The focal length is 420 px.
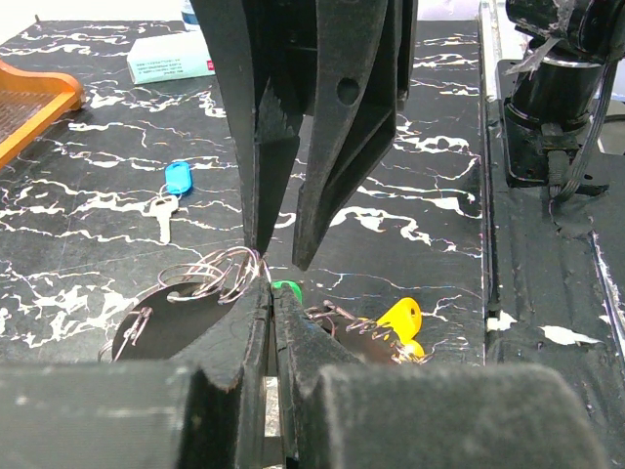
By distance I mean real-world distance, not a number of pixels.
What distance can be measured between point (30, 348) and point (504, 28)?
59.8 cm

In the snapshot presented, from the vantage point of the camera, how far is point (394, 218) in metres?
0.326

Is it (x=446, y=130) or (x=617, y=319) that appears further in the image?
(x=446, y=130)

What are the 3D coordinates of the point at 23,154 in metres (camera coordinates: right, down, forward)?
(-0.301, -0.083, 0.415)

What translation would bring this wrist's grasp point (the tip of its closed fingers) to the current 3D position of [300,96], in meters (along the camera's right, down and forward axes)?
(0.009, -0.079, 0.034)

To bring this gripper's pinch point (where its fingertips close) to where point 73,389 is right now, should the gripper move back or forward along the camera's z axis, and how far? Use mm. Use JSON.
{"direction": "back", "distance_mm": 118}

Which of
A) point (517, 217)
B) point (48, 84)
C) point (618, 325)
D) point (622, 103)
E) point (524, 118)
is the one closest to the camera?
point (618, 325)

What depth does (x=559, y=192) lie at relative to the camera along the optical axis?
1.073 ft

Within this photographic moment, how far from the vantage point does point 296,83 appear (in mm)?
177

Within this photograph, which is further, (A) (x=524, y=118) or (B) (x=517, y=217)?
(A) (x=524, y=118)

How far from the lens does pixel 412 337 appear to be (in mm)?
255

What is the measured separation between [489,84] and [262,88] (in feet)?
1.188

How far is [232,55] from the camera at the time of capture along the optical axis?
150mm

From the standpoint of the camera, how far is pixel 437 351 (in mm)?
251

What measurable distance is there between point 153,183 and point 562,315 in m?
0.327

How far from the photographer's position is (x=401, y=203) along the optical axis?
336mm

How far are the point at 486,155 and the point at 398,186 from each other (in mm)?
86

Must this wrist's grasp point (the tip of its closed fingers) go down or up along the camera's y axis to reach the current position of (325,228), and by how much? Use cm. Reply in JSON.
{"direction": "up", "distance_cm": 2.2}

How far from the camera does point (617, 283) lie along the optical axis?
27.6cm

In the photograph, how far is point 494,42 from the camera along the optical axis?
1.678ft

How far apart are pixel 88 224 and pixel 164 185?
0.072 meters

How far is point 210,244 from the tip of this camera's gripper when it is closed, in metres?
0.180

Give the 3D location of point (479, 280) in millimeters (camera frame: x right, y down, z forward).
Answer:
(109, 30, 285)

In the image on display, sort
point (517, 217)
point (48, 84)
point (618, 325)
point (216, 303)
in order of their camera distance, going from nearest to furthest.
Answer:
point (216, 303)
point (618, 325)
point (517, 217)
point (48, 84)

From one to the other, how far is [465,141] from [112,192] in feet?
1.045

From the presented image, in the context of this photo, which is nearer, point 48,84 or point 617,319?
point 617,319

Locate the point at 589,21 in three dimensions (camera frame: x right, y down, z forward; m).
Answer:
(0.185, -0.143, 0.297)
